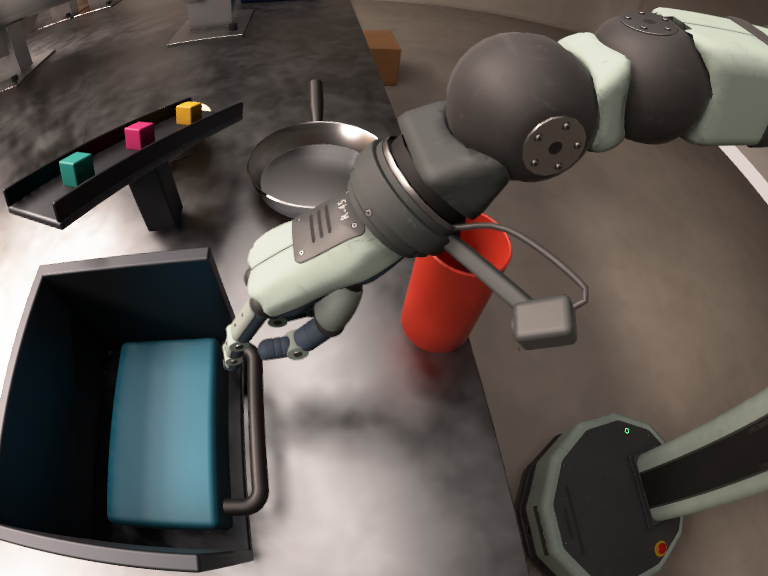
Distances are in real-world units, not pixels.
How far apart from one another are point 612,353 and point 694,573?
96.3cm

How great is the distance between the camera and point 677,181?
2291 mm

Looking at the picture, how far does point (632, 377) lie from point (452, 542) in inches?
55.85

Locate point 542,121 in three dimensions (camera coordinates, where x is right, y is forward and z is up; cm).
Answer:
(6.0, 13.3, 6.3)

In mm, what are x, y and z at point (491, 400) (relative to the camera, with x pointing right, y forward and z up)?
(353, 1244, -369)

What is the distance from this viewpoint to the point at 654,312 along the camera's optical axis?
154.1 centimetres

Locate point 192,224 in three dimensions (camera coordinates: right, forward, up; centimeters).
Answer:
(-22.7, 43.2, 7.5)

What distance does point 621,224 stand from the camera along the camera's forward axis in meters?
1.871

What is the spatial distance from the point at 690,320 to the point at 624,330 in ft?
1.590

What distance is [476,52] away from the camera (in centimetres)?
14.2

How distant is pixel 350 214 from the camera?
19.2 cm

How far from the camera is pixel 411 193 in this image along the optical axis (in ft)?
0.549

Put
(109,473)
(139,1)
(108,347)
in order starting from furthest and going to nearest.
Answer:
1. (139,1)
2. (108,347)
3. (109,473)

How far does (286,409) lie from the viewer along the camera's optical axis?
1.058 feet

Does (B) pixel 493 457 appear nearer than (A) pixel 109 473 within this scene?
No

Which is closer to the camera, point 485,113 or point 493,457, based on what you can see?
point 485,113

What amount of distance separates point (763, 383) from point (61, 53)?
326.9cm

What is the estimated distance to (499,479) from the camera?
0.993 ft

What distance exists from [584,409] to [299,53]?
4.545 feet

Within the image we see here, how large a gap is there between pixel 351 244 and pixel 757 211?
13.044 ft

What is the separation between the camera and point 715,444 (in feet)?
2.030

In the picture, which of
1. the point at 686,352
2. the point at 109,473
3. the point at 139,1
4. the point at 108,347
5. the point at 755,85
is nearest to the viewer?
the point at 755,85

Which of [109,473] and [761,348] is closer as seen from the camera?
[109,473]
